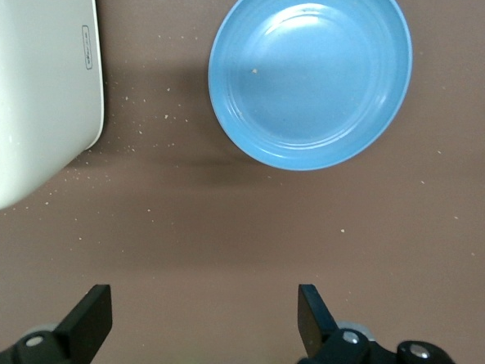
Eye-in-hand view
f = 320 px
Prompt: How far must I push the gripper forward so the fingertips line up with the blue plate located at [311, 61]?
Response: 17.5 centimetres along the approach axis.

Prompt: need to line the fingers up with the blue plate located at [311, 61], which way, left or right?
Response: From what I can see, right.

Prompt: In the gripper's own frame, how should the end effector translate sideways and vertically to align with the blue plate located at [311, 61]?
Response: It's 9.7 centimetres right and 16.0 centimetres up.

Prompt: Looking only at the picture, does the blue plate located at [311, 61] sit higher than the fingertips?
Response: Yes.

